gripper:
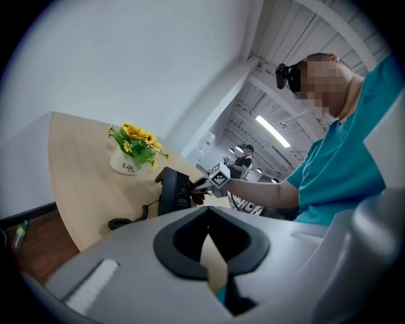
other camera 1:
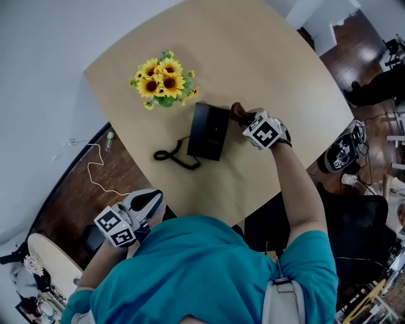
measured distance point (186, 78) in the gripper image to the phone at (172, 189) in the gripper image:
98 centimeters
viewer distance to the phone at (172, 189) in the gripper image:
31 centimeters
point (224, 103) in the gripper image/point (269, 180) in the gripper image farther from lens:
point (269, 180) in the gripper image
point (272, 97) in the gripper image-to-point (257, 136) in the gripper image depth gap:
226 centimeters
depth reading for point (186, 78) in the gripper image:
73 centimeters
